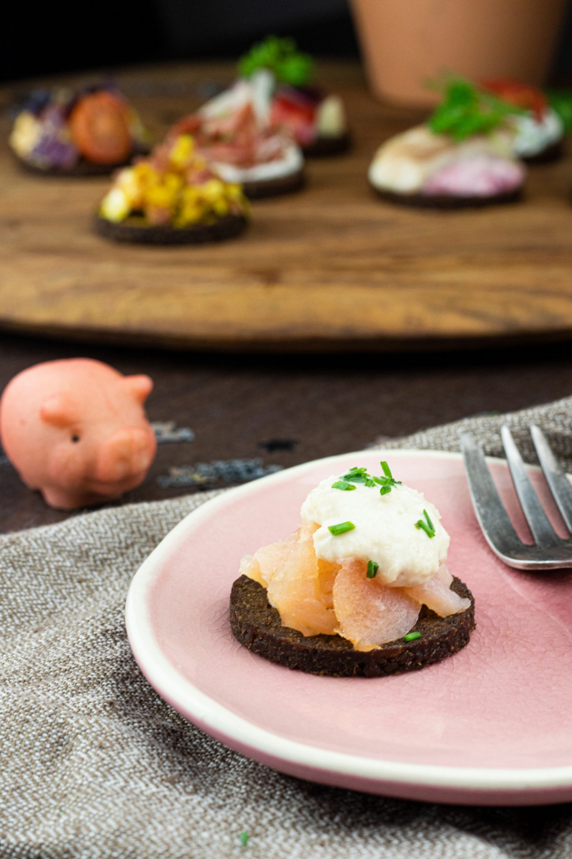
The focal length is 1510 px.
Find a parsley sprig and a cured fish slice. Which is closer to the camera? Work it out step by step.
Parsley sprig: at (468, 111), depth ≈ 56.2 cm
Cured fish slice: at (295, 582), depth ≈ 29.8 cm
Comparison: 29.8 < 56.2
Closer: cured fish slice
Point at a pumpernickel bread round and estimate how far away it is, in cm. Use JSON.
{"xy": [340, 650], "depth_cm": 29.3}
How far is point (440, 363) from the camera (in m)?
0.442
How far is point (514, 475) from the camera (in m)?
0.344
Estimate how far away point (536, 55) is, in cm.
72.3
